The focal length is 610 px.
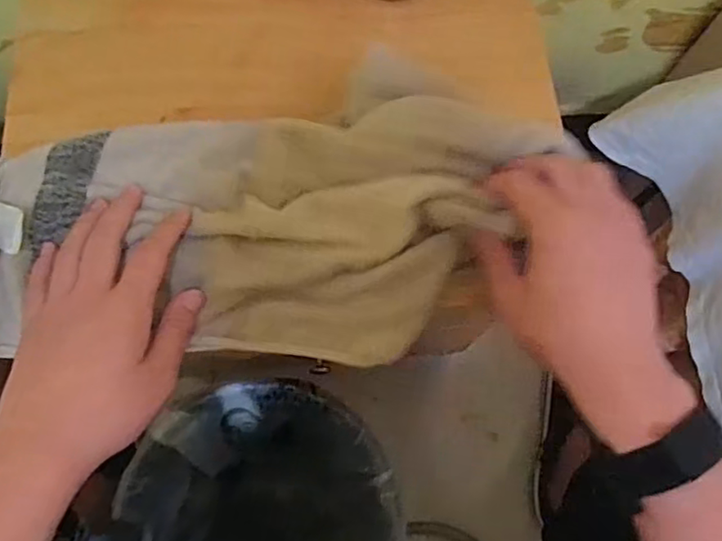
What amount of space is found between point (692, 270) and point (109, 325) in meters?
0.519

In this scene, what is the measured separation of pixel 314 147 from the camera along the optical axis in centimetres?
39.5

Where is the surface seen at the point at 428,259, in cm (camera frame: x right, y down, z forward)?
(4.3, -0.8, 38.5)

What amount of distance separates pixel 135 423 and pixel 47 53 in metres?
0.275

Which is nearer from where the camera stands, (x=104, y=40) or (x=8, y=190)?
(x=8, y=190)

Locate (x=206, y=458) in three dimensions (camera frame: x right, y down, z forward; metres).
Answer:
(-0.146, 0.176, 0.599)

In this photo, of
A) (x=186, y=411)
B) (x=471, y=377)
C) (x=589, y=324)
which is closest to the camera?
(x=589, y=324)

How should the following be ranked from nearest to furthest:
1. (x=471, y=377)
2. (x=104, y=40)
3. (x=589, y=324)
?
(x=589, y=324)
(x=104, y=40)
(x=471, y=377)

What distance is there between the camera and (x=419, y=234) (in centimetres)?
37.9

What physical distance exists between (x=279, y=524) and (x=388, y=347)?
1.280ft

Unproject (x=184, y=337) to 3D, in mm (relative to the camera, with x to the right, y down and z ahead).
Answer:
(-106, 40, 378)

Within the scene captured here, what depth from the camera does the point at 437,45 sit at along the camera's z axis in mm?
421

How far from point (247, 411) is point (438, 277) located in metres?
0.283

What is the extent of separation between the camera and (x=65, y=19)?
1.554 ft

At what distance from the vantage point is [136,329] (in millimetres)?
346

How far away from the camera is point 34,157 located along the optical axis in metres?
0.406

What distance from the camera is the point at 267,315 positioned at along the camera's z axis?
0.393m

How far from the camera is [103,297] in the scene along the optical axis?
13.89 inches

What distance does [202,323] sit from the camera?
0.390 m

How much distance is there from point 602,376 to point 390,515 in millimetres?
308

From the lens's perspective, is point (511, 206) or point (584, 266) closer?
point (584, 266)

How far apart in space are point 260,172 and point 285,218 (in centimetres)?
4.0

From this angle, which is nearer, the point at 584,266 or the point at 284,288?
the point at 584,266
